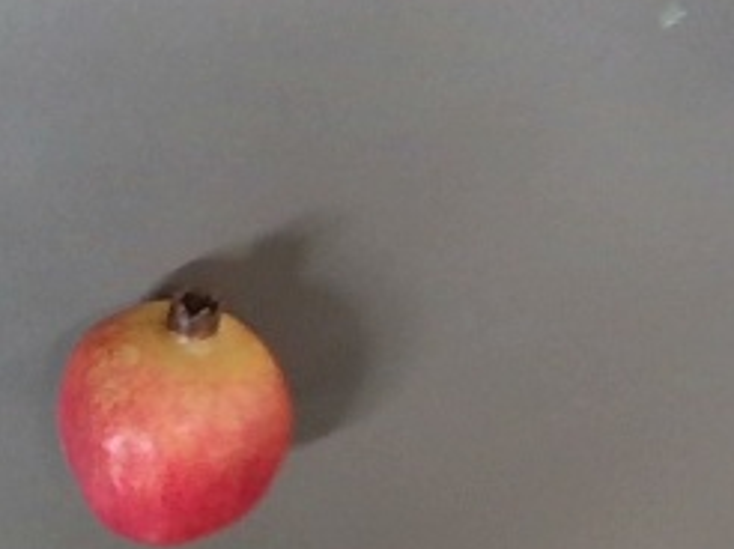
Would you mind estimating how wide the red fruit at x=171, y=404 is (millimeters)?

71

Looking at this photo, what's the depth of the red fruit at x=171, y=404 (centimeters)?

35.1

